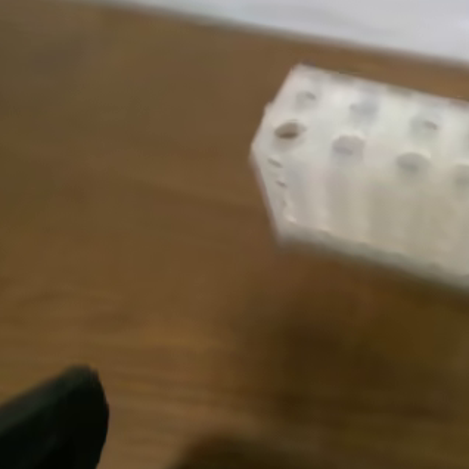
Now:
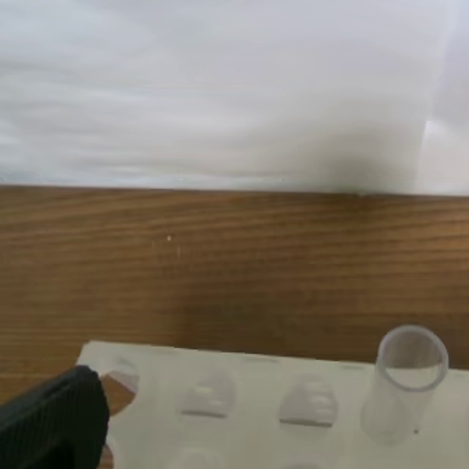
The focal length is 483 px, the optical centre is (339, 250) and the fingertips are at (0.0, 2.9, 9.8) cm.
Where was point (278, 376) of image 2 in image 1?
[407, 107]
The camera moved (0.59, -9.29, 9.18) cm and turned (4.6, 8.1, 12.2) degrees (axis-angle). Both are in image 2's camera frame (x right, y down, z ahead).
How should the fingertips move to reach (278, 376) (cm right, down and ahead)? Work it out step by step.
In image 1: (407, 107)
Lens distortion: small
Corrected for the turn = (407, 107) rotated by (-4.6, -8.1, -12.2) degrees = (311, 145)
Shift in y = 145 − 376 = -231 px
Pixels from centre = 145 − 250 = -105 px
Depth = (focal length × move down − pixels from centre × move ahead) ÷ shift = (483 × (-9.29) − (-105) × 9.18) ÷ (-231) = (-4487.07 − (-963.9)) ÷ (-231) = -3523.17 ÷ (-231) = 15.3 cm
Right of the camera = (x − centre x) × depth ÷ focal length = (278 − 339) × 15.3 ÷ 483 = -1.9 cm
Down from the camera = (y − centre y) × depth ÷ focal length = (376 − 250) × 15.3 ÷ 483 = 4.0 cm
Offset = (right, down, depth) − fingertips = (-1.9, 4.0, 15.3) − (0.0, 2.9, 9.8) = (-1.9, 1.1, 5.5) cm
Is that point where the fingertips would close? no
